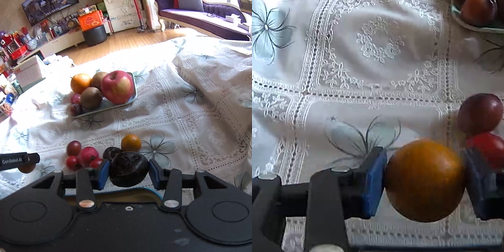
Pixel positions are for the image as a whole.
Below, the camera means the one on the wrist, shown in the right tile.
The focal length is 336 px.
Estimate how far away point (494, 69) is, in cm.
32.5
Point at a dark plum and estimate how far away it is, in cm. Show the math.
Position in the image: (480, 112)
Opposite edges: (456, 119), (503, 107)
Size in pixels = sqrt((503 - 456)**2 + (119 - 107)**2) = 49 px
True size ~ 4.0 cm
Depth = focal length * true size / size in pixels = 336 * 4.0 / 49 = 27.4 cm
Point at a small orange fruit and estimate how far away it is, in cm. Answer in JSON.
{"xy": [425, 180], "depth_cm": 12.2}
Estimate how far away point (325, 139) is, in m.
0.27
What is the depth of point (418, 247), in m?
0.22
